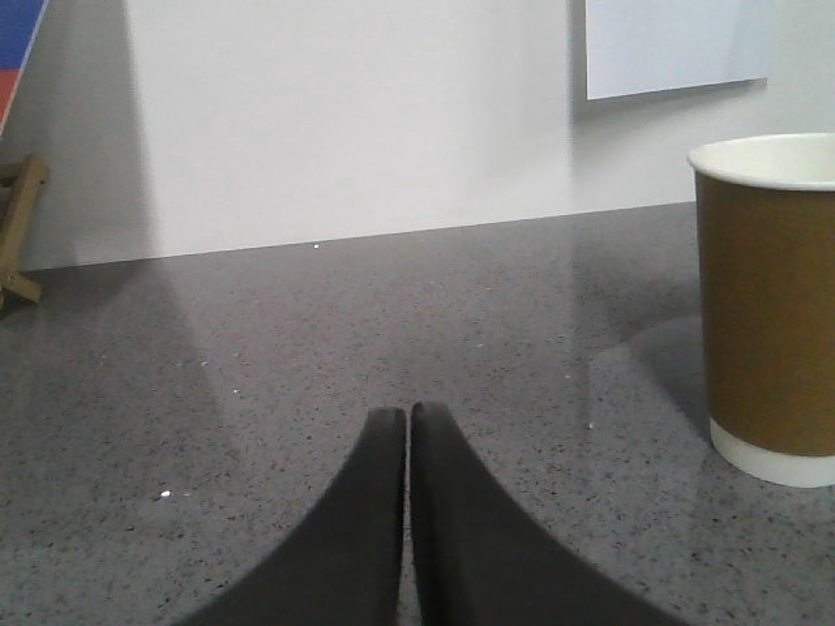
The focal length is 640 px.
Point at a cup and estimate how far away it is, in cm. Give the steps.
Position in the image: (770, 307)
Opposite edges: (761, 136), (761, 479)
Size in pixels = 479 - 136 = 343 px
Physical size: about 14.6 cm
Distance from the camera = focal length * physical size / size in pixels = 640 * 14.6 / 343 = 27.2 cm
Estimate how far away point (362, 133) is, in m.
0.626
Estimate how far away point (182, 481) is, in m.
0.280
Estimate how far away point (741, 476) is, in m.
0.252
